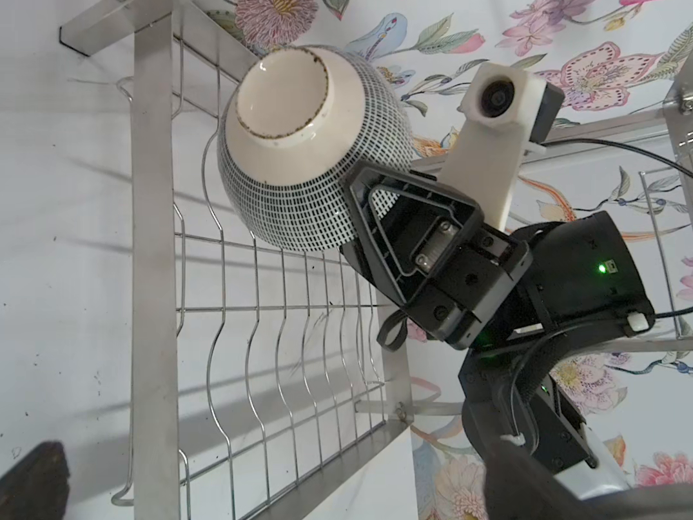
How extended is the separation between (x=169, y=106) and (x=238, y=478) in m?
0.26

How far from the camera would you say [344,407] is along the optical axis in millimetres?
517

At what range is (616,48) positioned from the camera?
1.787ft

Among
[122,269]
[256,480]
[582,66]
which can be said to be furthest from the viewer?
[582,66]

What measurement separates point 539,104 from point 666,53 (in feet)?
1.44

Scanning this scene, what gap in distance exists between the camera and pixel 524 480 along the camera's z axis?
0.09 meters

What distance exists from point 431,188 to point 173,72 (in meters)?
0.14

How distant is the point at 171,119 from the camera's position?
203 millimetres

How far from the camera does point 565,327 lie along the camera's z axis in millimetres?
302

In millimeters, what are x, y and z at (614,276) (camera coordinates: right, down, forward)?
(154, 7, 288)

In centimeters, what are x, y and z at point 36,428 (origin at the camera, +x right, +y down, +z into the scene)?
(-15.0, 7.6, 19.4)

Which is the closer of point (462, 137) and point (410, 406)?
point (462, 137)

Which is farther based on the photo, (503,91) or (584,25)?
(584,25)

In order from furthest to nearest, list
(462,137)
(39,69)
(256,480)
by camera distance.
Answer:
1. (256,480)
2. (462,137)
3. (39,69)

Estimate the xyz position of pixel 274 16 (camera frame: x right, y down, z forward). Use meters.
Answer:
(-0.074, -0.228, 0.412)

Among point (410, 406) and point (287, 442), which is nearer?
point (287, 442)

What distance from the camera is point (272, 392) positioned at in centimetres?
37.9

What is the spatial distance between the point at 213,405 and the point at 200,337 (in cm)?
4.7

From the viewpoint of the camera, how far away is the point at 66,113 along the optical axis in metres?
0.22

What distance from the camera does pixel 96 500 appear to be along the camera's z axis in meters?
0.22

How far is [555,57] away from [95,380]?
57.9cm

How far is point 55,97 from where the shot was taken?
21.3 centimetres

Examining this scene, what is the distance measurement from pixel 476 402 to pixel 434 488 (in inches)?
21.31
